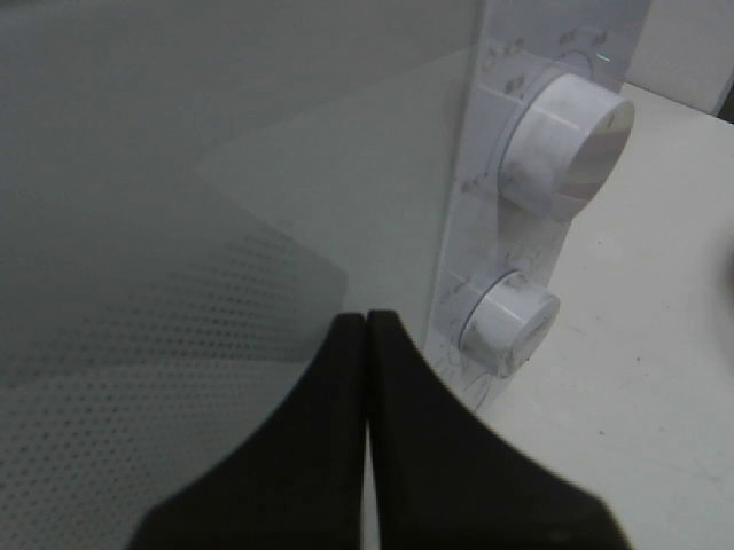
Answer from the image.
- How far do you reckon the surface at (x=459, y=441) is from the dials near (x=568, y=142)?
- 0.084 metres
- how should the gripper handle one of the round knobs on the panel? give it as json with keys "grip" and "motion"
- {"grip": "close gently around the sides of the knob", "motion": "turn it slowly about its center and stop if it resists"}
- What's the depth of the dials near (x=568, y=142) in this frame?
- 0.131 metres
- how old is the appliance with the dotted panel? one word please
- unknown
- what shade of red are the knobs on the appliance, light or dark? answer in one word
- white
